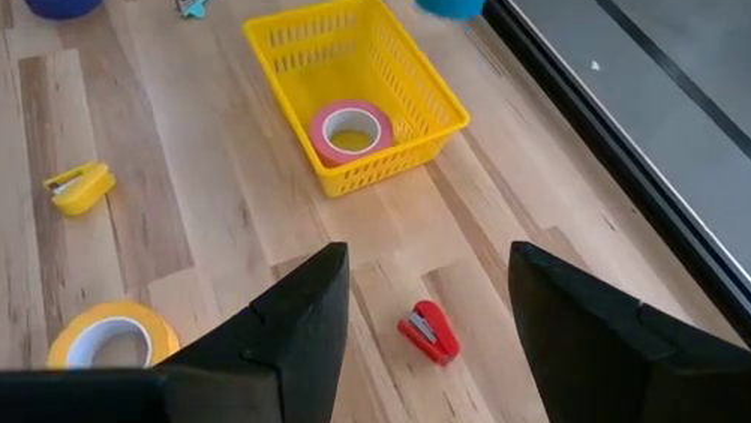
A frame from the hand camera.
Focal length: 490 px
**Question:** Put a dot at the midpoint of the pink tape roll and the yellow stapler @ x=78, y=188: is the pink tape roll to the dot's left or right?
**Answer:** right

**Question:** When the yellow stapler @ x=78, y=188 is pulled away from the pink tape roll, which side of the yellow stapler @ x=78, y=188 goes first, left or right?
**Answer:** left

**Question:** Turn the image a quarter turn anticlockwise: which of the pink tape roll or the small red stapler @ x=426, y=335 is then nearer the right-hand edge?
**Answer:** the small red stapler

